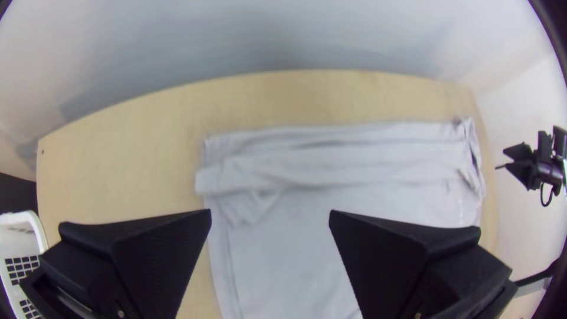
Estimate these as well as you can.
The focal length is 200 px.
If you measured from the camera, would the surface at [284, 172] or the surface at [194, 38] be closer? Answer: the surface at [284, 172]
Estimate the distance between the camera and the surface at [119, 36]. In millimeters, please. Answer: 214 millimeters
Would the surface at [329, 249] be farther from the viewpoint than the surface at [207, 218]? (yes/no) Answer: yes
